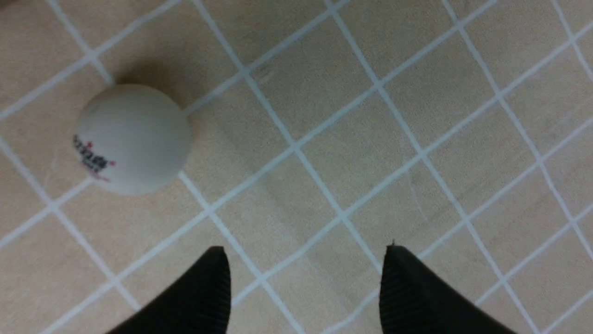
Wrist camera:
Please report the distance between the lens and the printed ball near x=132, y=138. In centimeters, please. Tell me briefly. I'd say 13.6 centimetres.
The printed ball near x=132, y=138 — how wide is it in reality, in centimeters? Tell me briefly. Around 3.7 centimetres across.
